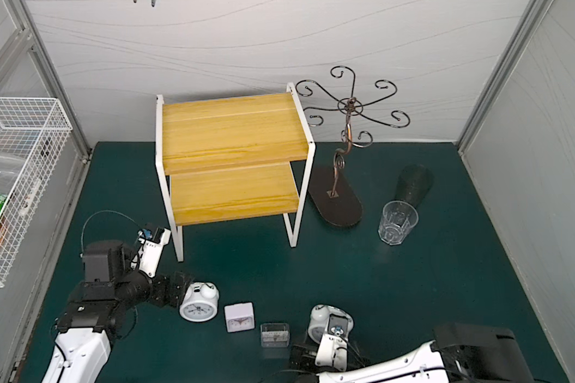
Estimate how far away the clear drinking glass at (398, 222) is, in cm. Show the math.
Opposite edges: (394, 244), (403, 200)
Real size ≈ 11.3 cm
Apparent size = √((403 − 394)² + (244 − 200)²) = 45 px
Focal length ≈ 400 px
Depth = focal length × real size ÷ apparent size = 400 × 11.3 ÷ 45 = 100.4 cm
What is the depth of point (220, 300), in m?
0.882
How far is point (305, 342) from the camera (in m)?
0.712
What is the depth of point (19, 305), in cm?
92.0
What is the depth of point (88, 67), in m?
1.048
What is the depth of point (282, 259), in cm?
104.0
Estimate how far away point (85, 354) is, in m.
0.517
